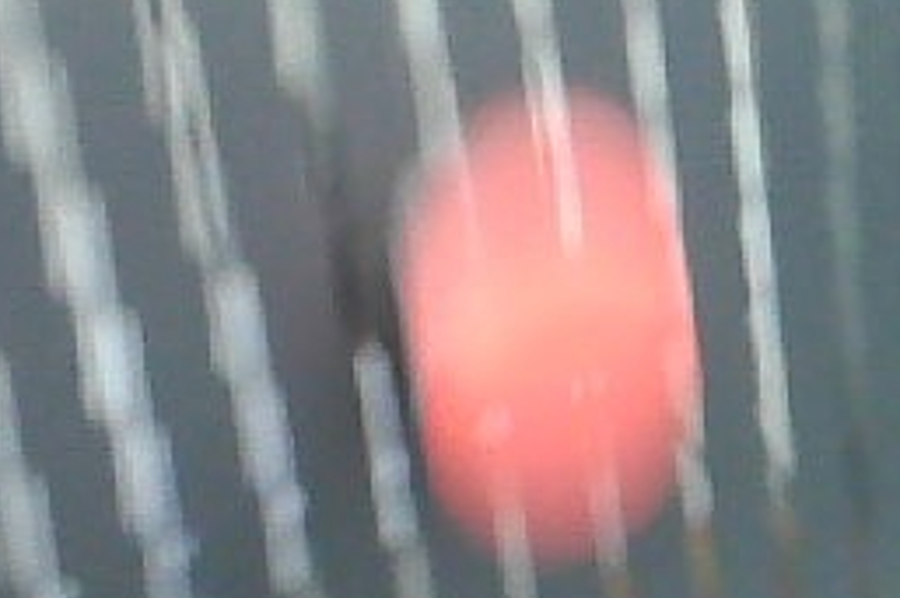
> How long is the blurred red button at (548, 326) from one end to the other? [m]
0.066 meters
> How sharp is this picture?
It is very blurry, with soft edges and little fine detail.
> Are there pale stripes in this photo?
Yes, several slanting ones.
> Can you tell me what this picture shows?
It shows a rounded pinkish-red shape among pale, slanting streaks on a dark grey background.
